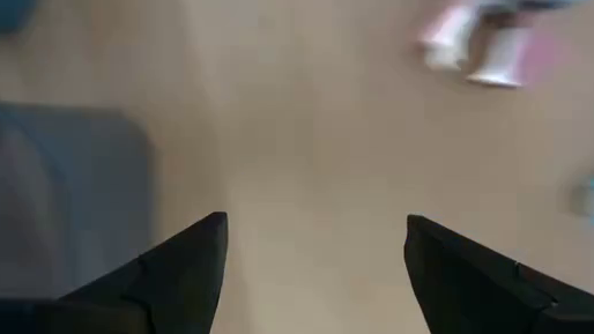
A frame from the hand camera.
Tell me how far into the scene the point at (182,76) sits, measured from the camera.
6.4 inches
Please compute the straight-line distance between the point at (213,35) and the point at (223,146).
1.9 inches
Which is closer to the camera if you compare the point at (207,320) and the point at (267,254)?
the point at (207,320)
